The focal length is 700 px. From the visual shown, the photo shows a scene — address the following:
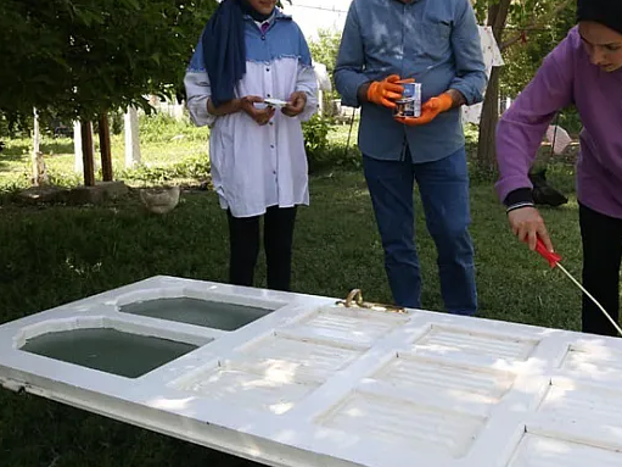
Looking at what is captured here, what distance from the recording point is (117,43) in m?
4.29

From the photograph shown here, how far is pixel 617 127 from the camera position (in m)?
2.05

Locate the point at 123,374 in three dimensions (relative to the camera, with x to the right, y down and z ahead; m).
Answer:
(-0.56, 0.43, 2.18)

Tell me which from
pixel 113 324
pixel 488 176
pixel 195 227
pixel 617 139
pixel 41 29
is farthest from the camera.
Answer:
pixel 488 176

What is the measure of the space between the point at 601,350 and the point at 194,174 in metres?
10.2

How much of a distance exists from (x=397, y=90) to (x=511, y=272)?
8.33 ft

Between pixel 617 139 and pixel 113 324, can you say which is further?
pixel 113 324

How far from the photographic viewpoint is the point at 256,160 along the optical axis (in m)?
3.06

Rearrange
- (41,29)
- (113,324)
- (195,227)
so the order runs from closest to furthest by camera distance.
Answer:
(113,324) → (41,29) → (195,227)

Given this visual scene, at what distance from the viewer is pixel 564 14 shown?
12.5 meters

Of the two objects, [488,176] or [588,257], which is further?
[488,176]

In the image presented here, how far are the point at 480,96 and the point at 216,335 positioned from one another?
4.44 feet

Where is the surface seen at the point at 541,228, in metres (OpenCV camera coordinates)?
(0.69, -0.01, 2.05)

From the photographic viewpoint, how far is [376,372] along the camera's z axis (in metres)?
1.95

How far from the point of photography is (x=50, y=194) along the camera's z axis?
853cm

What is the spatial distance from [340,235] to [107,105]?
2.34 meters

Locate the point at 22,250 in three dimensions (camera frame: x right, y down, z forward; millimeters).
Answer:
(-2140, 124, 5400)

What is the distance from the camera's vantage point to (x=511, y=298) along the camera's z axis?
432 cm

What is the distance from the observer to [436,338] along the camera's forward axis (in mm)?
2212

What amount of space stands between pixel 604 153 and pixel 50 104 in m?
3.87

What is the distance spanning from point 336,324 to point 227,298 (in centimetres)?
58

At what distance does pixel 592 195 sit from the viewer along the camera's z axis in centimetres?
227

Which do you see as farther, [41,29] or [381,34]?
[41,29]
